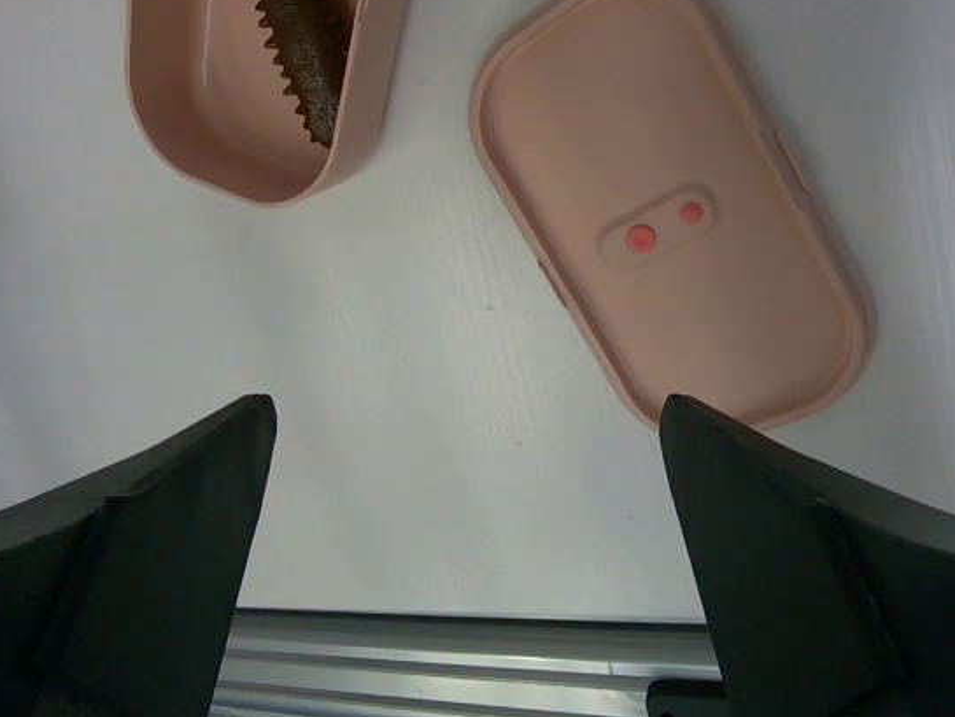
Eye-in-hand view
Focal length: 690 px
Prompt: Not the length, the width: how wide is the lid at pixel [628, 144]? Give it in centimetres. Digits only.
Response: 9.9

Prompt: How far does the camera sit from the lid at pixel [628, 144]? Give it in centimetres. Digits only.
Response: 25.9

